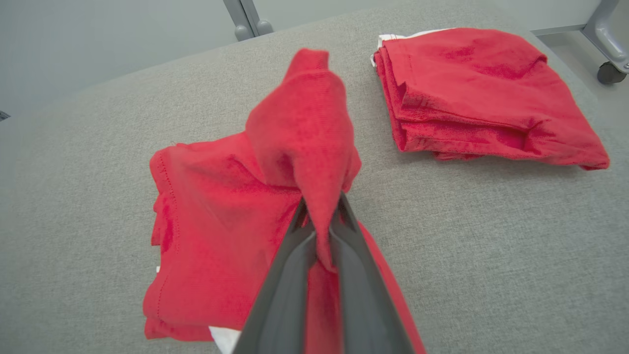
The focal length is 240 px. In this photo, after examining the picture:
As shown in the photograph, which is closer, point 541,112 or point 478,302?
point 478,302

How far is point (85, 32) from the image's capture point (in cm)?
63.5

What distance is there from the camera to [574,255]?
163mm

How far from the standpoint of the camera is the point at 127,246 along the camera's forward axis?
0.227 metres

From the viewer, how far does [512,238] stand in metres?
0.175

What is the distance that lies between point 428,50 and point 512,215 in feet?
0.523

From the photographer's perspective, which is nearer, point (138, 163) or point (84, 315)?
point (84, 315)

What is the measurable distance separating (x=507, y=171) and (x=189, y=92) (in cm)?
36.6

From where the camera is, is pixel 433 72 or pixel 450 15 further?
pixel 450 15

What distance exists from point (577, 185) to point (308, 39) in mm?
334

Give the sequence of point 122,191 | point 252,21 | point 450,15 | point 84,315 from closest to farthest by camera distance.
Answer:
point 84,315 < point 122,191 < point 450,15 < point 252,21

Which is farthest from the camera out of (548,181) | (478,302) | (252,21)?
(252,21)

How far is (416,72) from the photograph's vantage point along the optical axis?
0.636ft

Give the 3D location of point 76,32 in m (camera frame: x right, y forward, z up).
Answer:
(-0.661, 0.631, 0.401)

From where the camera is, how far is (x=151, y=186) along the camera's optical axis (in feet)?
0.829

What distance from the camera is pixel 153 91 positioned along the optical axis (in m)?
0.348

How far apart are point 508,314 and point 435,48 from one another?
0.225 metres

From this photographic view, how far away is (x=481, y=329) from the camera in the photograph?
6.24 inches

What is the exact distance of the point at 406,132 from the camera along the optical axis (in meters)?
0.192

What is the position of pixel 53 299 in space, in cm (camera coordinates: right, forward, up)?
(-25.5, 22.0, -12.0)

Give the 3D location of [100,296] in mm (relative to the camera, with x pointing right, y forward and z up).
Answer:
(-195, 212, -110)

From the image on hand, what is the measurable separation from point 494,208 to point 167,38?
85.3 centimetres

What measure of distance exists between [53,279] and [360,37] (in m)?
0.444
